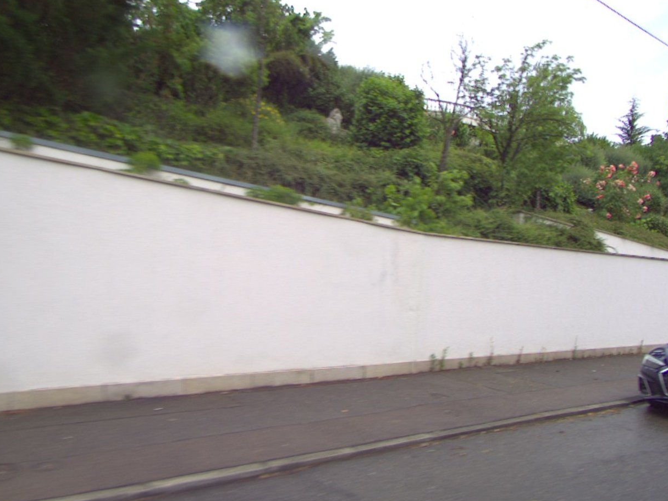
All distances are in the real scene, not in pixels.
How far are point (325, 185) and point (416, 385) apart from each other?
4196 mm

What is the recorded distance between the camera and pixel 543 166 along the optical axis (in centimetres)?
1284

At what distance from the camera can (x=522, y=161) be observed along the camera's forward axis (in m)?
12.9

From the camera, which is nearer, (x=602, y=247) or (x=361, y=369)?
(x=361, y=369)

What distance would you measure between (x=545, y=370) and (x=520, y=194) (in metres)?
6.94

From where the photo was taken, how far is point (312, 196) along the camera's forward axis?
33.9 feet

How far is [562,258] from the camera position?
12181 millimetres

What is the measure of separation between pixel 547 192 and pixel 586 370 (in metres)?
7.31

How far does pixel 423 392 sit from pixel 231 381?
2.61 meters

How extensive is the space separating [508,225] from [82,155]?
319 inches

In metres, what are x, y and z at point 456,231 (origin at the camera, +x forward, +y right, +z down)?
(10.30, 2.21, -0.31)

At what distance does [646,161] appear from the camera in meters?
32.5

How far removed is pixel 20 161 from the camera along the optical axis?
561cm

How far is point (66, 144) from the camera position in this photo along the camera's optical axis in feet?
21.7

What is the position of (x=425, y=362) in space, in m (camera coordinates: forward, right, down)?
(9.39, 1.54, 1.83)

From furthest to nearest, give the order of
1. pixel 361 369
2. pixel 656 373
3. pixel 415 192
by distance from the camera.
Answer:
pixel 415 192 > pixel 361 369 > pixel 656 373

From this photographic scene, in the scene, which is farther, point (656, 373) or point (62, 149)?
point (656, 373)

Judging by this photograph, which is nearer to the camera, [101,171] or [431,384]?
[101,171]

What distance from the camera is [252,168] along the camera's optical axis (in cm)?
959

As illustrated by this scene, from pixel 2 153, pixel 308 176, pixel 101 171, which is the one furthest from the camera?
pixel 308 176

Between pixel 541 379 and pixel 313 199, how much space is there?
4690 millimetres

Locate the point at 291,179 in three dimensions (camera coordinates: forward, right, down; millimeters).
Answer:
(10122, -817, -1262)

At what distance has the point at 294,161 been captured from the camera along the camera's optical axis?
33.1ft
